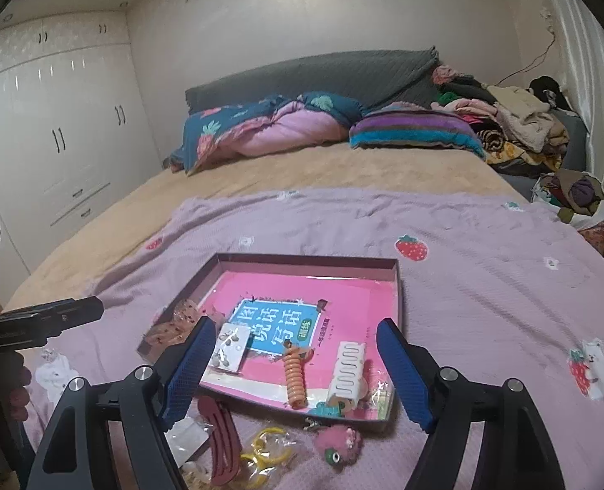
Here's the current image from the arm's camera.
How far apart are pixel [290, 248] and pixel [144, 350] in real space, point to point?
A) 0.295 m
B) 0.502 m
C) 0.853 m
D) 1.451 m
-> A
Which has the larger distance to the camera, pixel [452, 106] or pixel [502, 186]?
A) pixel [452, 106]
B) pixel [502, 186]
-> A
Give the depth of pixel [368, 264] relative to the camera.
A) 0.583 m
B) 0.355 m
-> B
